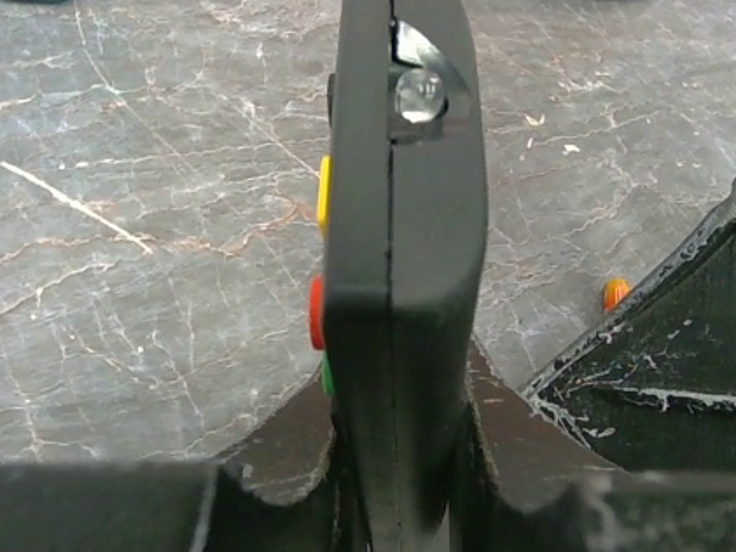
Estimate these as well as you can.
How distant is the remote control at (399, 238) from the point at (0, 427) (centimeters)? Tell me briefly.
The distance from the point at (0, 427) to the remote control at (399, 238) is 20.4 centimeters.
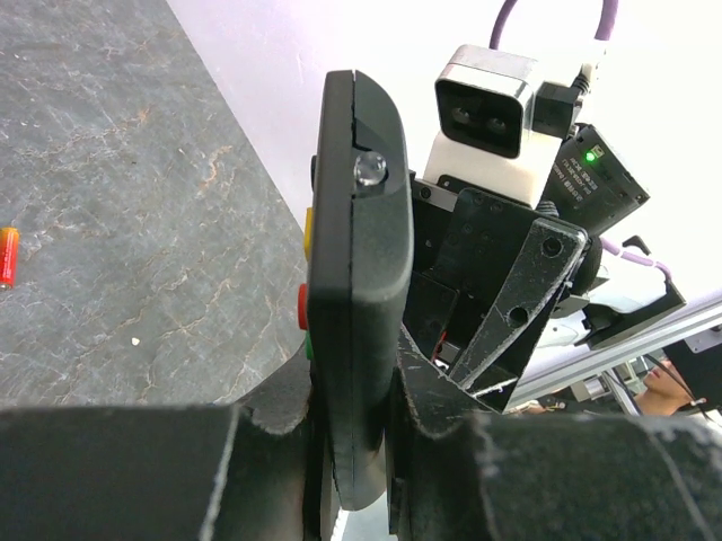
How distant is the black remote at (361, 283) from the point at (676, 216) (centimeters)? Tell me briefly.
The distance from the point at (676, 216) to the black remote at (361, 283) is 84.1 centimeters.
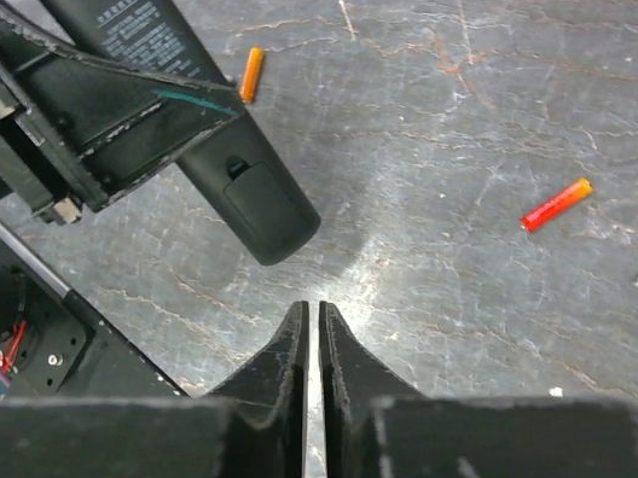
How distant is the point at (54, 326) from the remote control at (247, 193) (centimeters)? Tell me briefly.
The distance from the remote control at (247, 193) to the point at (54, 326) is 25.1 centimeters.
